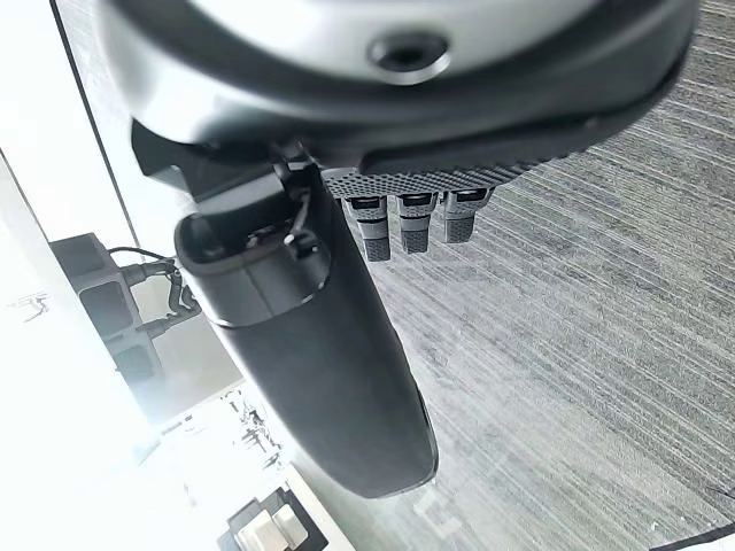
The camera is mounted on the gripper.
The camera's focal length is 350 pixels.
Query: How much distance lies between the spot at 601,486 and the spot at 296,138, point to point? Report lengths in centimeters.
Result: 89.5 centimeters
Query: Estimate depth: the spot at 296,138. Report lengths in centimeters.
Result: 5.6 centimeters
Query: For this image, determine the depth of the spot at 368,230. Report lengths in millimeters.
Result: 169 millimeters
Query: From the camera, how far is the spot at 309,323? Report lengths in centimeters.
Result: 6.2 centimeters
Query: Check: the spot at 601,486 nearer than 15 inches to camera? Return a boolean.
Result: False
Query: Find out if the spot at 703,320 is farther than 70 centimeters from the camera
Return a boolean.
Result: False
